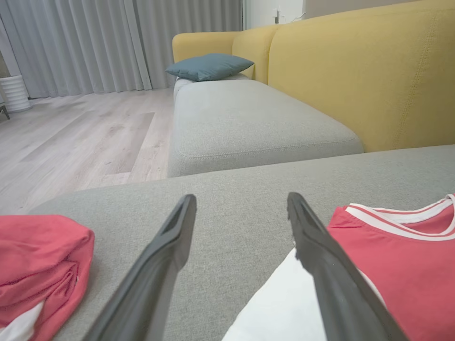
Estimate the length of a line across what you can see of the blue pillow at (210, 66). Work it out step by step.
Physical size: about 65.4 cm
Edges: (166, 71), (253, 63)
Size in the image = sqrt((253 - 166)^2 + (71 - 63)^2) = 87 px
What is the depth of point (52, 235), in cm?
22.5
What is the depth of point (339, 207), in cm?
28.4
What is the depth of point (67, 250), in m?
0.213
